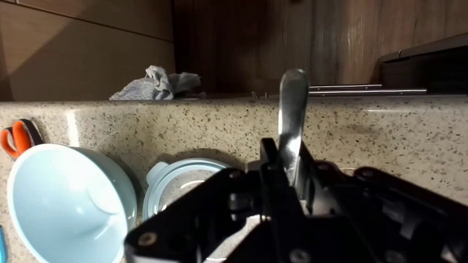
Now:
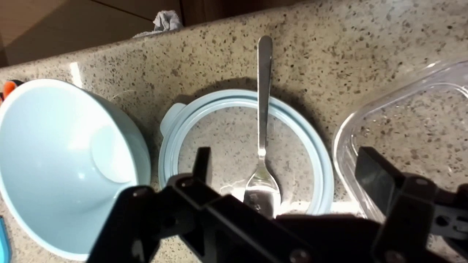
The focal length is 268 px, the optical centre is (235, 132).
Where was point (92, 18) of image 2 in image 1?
[88, 40]
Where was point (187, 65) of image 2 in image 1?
[171, 132]
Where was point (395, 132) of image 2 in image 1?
hidden
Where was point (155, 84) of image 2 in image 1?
[145, 141]
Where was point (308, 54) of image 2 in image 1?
hidden
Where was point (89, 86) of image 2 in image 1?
[89, 133]
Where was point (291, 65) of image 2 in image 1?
[250, 147]
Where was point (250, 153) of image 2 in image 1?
hidden
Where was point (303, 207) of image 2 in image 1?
hidden
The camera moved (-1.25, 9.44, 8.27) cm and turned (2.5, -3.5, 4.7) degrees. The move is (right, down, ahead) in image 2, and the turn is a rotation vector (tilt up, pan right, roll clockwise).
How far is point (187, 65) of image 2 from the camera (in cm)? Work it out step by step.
Same point in image 1: (171, 132)
Lens distortion: small
With the camera's turn undone = (171, 132) rotated by (-2.5, 3.5, -4.7) degrees = (189, 148)
Disparity in y = 148 - 65 = 83 px
Pixels from centre = 148 - 132 = 16 px
Depth = (focal length * move down - pixels from centre * move ahead) / disparity = (268 * 9.44 - 16 * 8.27) / 83 = (2529.92 - 132.32) / 83 = 2397.6 / 83 = 28.9 cm
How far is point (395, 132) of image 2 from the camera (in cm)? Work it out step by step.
Same point in image 1: hidden, so can't triangulate
Estimated depth ≈ 23.8 cm
